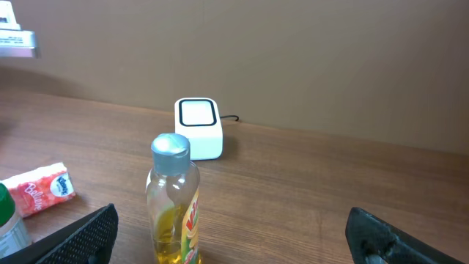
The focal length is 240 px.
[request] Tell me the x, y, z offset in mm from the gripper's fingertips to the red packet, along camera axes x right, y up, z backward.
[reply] [-252, -40, -213]
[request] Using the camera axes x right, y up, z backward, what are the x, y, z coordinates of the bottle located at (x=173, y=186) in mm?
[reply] [-48, -45, -194]
